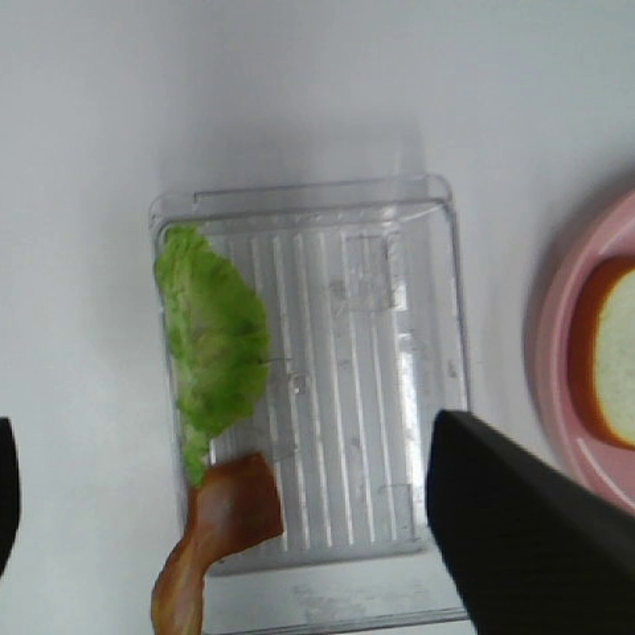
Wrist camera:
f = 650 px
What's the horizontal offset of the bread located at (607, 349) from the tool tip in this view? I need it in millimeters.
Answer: 190 mm to the right to line up with the bread located at (607, 349).
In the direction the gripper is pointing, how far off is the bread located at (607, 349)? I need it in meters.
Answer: 0.183 m ahead.
